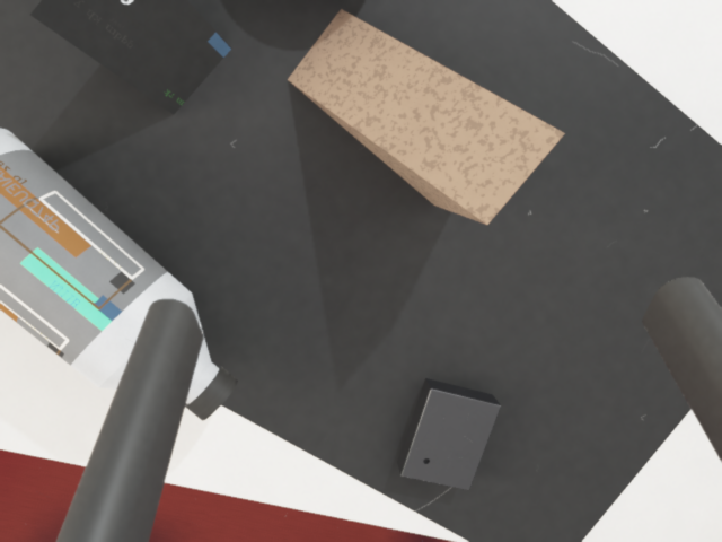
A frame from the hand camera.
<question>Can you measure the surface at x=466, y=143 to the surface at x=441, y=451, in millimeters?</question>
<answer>208</answer>
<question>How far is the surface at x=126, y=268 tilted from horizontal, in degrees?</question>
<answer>61</answer>
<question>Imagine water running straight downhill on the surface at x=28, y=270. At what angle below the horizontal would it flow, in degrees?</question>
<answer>8</answer>
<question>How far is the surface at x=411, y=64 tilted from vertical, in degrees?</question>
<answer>49</answer>
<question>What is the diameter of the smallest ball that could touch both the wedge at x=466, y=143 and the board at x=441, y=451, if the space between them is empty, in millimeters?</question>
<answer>118</answer>
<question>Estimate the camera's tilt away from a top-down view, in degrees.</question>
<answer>13</answer>
